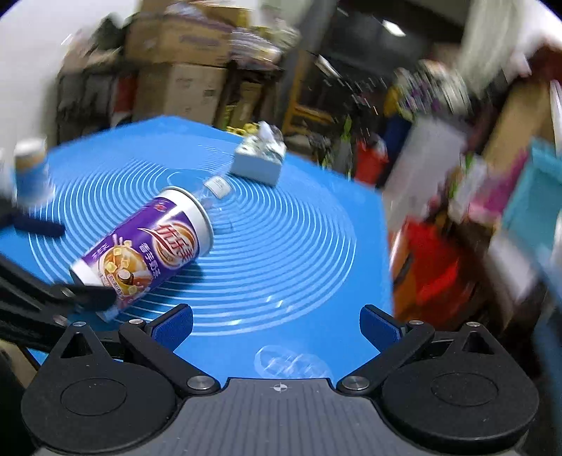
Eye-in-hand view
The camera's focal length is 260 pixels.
Q1. please estimate depth for pixel (x=495, y=260)
[centimeters] Reply in plain English.
A1. About 56.1 centimeters from the camera.

Q2. What distance separates pixel (x=367, y=195) from the camera? [centimeters] Reply in plain English.
A2. Looks like 62.0 centimeters.

Q3. Estimate depth: pixel (x=391, y=295). [centimeters] Reply in plain English.
A3. It's roughly 33.6 centimeters from the lens.

